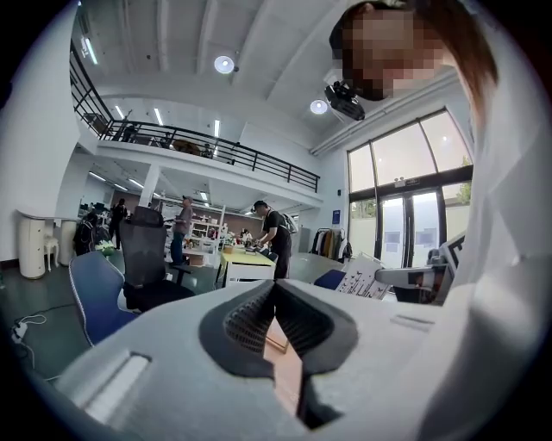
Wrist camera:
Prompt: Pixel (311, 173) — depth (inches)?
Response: 188.5 in or so.

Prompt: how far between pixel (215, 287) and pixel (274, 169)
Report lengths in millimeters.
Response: My estimate is 3744 mm.

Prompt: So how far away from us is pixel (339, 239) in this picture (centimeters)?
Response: Looks like 336.9 cm.

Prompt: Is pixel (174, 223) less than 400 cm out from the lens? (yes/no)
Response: Yes.

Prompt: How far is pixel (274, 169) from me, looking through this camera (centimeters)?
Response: The camera is 417.8 cm from pixel (274, 169).

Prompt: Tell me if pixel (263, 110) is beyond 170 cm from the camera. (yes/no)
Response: Yes.

